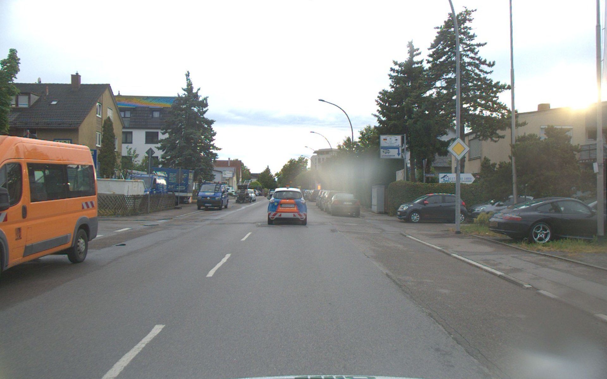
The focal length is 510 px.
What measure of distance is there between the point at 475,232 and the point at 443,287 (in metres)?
9.65

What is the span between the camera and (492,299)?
24.5ft

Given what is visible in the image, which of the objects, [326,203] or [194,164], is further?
[194,164]

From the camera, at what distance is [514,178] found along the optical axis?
60.4 ft

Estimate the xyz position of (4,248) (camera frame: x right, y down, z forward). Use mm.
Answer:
(-4820, 931, 8089)

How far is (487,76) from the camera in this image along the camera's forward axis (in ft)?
103

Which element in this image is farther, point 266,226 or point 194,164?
point 194,164

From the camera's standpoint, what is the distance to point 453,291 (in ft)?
26.0

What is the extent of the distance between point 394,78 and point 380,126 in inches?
142

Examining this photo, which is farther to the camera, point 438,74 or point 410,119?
point 410,119

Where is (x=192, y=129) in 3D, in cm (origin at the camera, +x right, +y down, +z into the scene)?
(-1158, -536, 5080)

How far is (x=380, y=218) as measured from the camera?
2898 cm

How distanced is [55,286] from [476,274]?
24.6 ft

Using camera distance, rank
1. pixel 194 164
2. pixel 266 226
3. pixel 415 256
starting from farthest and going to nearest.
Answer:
pixel 194 164 → pixel 266 226 → pixel 415 256

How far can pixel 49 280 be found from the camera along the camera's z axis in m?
8.90

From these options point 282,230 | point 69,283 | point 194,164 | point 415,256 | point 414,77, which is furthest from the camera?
point 194,164

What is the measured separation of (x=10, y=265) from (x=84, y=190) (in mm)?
3114

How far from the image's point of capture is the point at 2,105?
18.7m

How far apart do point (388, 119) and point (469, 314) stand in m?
32.4

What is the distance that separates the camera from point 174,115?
171 feet

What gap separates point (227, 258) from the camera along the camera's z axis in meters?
11.3

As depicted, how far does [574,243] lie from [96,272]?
460 inches

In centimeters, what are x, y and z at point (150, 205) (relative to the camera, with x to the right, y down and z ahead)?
(-982, 113, 3179)
